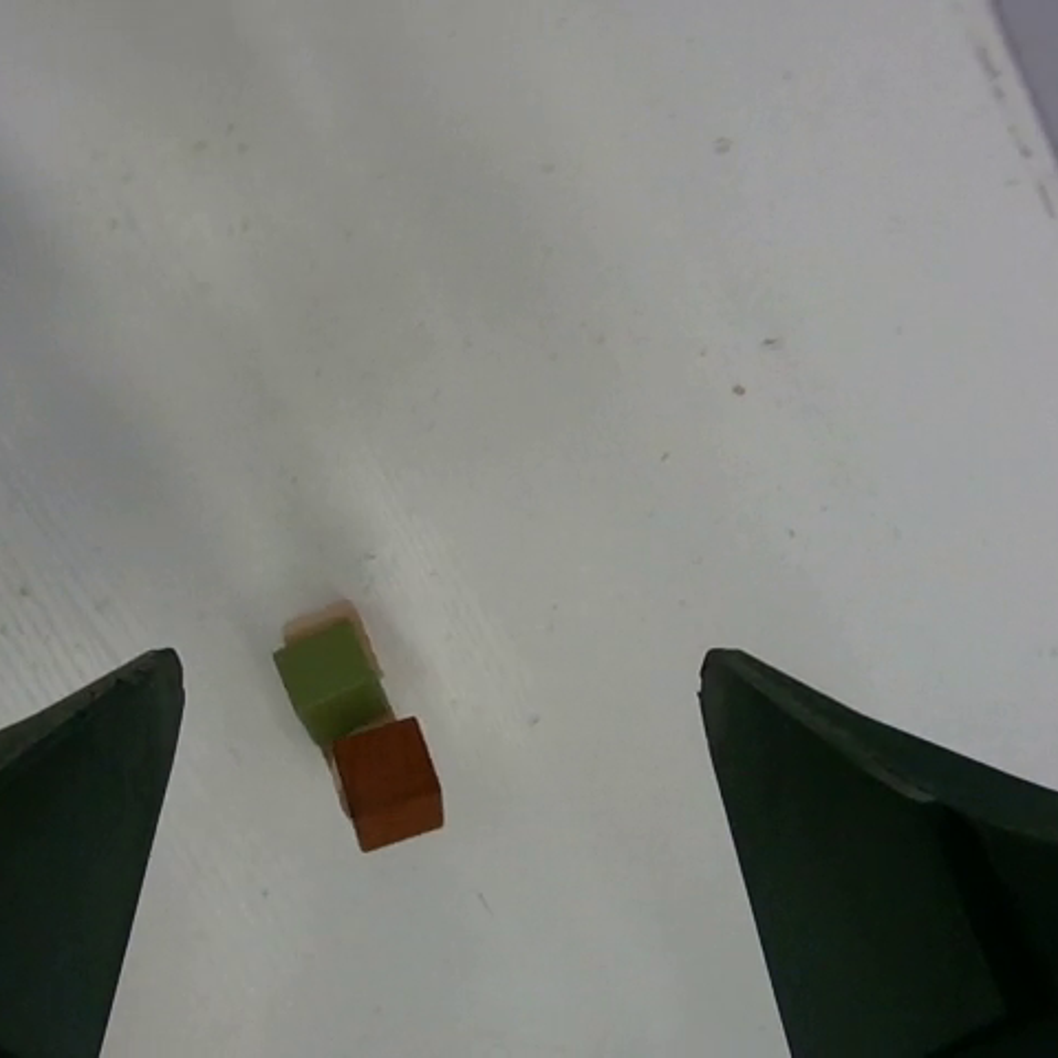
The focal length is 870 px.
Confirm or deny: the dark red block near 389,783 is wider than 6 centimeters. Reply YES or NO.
NO.
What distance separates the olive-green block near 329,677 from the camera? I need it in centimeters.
28.7
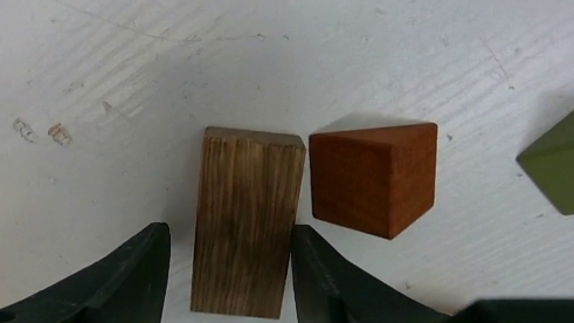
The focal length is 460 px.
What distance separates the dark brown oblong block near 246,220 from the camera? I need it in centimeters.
13.2
